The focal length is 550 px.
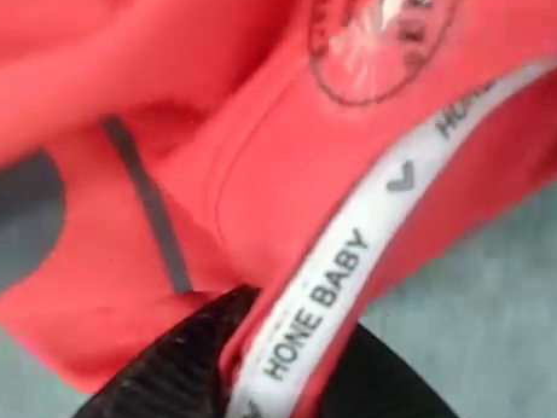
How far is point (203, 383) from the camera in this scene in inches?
3.83

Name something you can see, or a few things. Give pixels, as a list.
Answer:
- white-taped neckband (334, 257)

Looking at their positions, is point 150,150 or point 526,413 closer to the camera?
point 150,150

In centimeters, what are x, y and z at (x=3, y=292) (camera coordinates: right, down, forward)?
(-7.2, 2.2, 14.8)

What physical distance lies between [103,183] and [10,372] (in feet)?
0.277

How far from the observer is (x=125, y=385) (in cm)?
9.6

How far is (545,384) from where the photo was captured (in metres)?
0.154

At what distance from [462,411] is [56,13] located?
150 millimetres

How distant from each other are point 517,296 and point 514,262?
0.011 meters

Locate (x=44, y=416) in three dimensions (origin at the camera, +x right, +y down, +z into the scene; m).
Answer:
(-0.077, 0.069, 0.183)

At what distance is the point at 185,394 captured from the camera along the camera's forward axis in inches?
3.72

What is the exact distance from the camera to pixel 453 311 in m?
0.142

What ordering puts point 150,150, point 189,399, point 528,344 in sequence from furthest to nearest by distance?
point 528,344
point 150,150
point 189,399

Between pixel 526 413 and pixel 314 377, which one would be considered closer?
pixel 314 377

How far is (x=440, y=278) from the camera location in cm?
13.7

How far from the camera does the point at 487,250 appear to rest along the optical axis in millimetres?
131

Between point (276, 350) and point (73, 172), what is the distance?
0.065 m

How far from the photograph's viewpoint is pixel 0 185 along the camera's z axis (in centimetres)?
12.8
